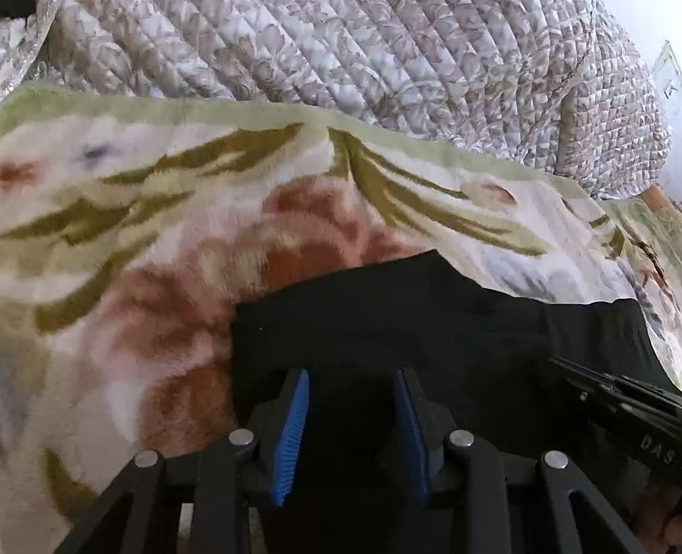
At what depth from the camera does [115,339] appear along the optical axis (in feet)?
0.38

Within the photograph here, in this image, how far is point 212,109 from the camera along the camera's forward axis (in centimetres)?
27.7

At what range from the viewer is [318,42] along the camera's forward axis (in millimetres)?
307

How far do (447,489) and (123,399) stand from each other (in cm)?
12.0

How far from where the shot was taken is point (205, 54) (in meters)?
0.27

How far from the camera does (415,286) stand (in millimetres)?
165

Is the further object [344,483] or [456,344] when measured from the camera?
[456,344]

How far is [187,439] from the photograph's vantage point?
9.9 centimetres

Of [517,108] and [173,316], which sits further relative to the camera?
[517,108]

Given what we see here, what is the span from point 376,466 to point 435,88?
429 mm

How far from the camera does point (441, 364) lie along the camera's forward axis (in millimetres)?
140

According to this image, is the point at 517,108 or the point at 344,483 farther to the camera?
the point at 517,108

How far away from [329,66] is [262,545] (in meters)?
0.42

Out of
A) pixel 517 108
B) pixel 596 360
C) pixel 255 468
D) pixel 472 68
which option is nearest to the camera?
pixel 255 468

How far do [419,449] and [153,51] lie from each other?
0.41m

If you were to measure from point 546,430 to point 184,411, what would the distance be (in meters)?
0.17

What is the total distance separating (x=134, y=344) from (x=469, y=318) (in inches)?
6.56

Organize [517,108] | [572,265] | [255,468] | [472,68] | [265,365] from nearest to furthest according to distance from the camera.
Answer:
[255,468] < [265,365] < [572,265] < [472,68] < [517,108]

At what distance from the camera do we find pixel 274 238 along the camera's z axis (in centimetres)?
17.6

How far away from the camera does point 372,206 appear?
0.759 feet

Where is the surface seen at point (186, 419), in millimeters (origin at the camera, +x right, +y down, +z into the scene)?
(-60, 54, 105)

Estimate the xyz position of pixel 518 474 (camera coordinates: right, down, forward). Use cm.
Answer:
(4.5, 4.9, 6.1)

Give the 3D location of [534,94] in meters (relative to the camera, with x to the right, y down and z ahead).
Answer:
(0.312, -0.304, 0.396)
